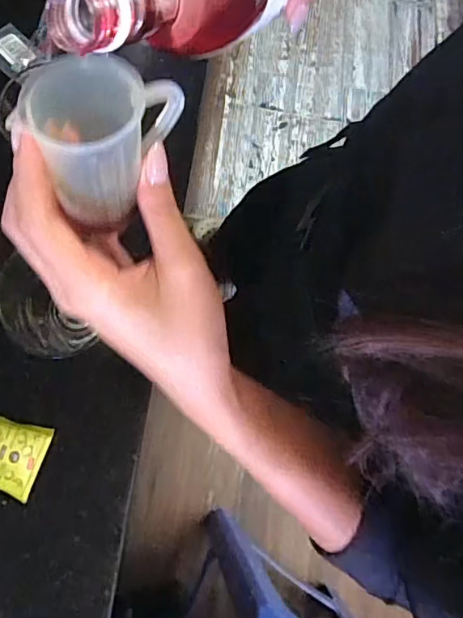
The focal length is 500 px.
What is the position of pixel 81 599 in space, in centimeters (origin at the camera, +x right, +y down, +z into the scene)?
(-12.9, 21.7, 47.3)

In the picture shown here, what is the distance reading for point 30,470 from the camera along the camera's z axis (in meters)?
0.467

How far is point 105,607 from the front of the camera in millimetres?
476

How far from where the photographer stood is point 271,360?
50.1cm

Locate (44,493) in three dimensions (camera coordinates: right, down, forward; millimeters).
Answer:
(-168, 147, 476)

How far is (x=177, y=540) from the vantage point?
1.321 metres

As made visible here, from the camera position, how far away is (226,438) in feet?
0.936

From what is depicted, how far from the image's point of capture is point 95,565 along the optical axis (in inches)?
18.79

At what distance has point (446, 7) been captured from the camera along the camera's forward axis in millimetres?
1633

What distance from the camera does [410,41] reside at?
158.6 centimetres

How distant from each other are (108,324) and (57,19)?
0.136 m

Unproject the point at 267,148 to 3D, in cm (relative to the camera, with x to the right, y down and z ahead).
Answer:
(10.2, -48.9, 144.5)

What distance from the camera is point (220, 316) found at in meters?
0.249
